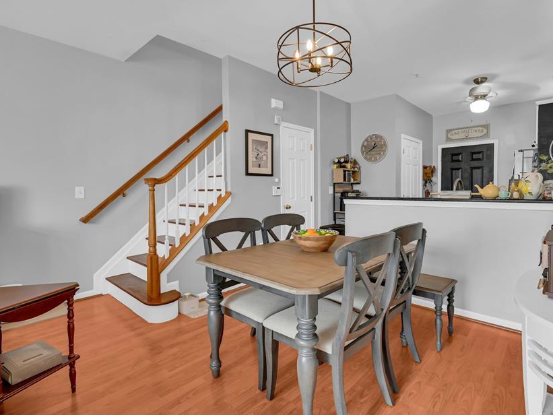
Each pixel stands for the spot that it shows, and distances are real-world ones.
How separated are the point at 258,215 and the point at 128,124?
190 centimetres

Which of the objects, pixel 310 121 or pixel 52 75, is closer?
pixel 52 75

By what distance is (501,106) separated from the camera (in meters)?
5.96

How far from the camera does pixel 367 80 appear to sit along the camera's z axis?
4616 millimetres

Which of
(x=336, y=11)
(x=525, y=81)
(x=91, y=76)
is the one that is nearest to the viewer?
(x=336, y=11)

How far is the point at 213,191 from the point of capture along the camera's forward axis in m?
3.93

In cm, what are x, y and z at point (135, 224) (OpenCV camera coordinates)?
(-173, 21, 390)

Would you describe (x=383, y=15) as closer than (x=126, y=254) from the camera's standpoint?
Yes

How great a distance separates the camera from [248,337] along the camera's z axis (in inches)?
98.2

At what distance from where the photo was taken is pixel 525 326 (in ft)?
3.60

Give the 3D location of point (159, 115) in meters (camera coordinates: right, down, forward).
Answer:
(-1.48, -1.16, 4.02)

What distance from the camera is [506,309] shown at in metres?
2.66

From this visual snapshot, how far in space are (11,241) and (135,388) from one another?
2.12m

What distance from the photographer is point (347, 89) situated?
501cm

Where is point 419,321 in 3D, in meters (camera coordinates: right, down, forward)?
(1.25, 1.01, 2.79)

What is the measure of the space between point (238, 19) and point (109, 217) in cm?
253

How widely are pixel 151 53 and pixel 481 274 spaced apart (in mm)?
4270

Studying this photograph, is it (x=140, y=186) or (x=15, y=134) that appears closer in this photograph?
(x=15, y=134)

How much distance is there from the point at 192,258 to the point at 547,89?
19.5ft

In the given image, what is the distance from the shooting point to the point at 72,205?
11.0ft

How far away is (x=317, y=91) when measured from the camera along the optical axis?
502 centimetres

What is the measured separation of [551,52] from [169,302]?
5016 millimetres

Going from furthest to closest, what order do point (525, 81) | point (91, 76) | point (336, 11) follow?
point (525, 81), point (91, 76), point (336, 11)
